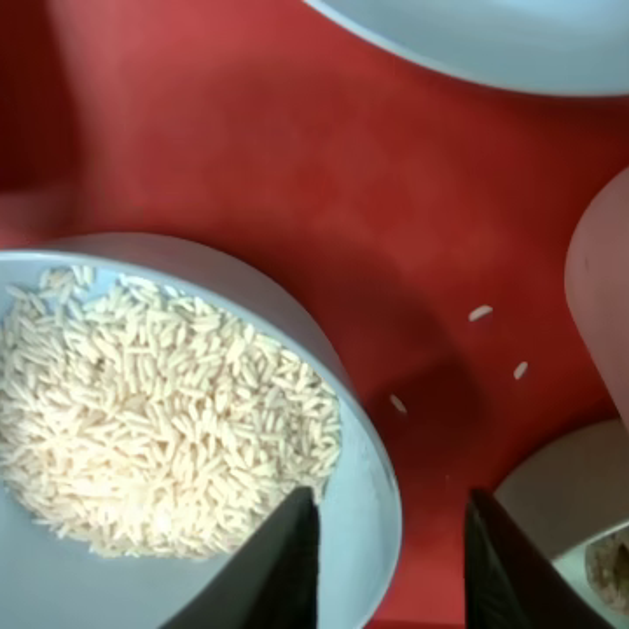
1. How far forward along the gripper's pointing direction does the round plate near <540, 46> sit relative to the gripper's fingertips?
Around 2.2 in to go.
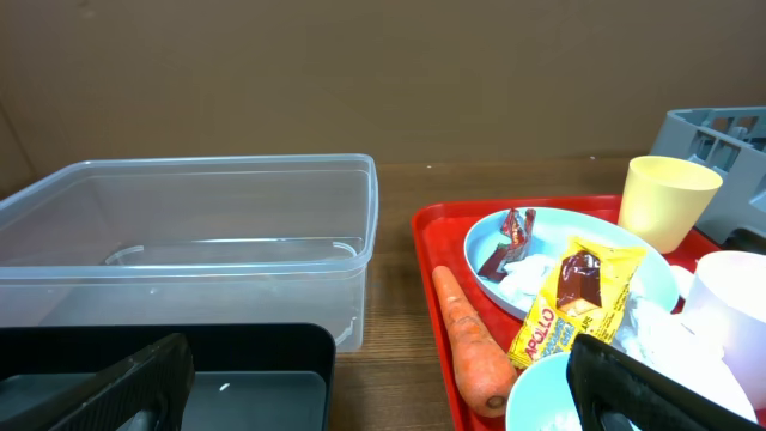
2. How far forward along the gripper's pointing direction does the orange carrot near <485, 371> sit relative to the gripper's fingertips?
Around 4.1 in to go.
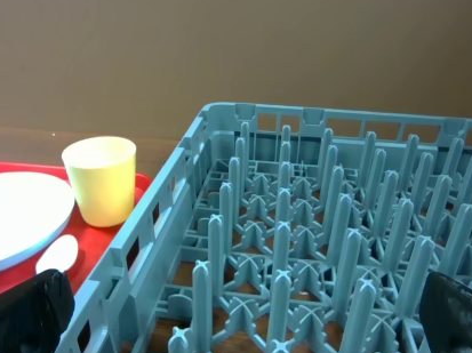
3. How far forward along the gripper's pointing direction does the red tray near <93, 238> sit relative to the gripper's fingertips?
Around 9.6 in to go.
